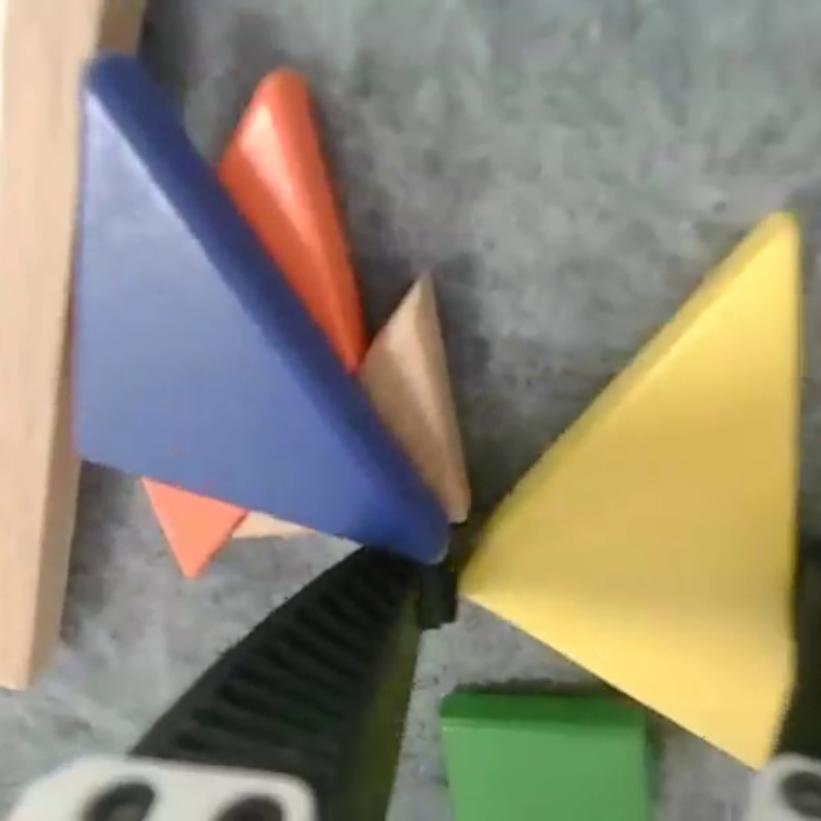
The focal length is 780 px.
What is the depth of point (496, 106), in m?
0.089
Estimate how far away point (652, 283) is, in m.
0.098
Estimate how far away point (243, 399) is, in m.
0.097
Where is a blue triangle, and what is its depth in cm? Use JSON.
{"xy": [215, 392], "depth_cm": 9.7}
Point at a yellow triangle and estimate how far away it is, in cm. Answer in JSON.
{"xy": [638, 551], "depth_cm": 11.3}
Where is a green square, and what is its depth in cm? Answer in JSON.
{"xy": [549, 756], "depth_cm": 13.4}
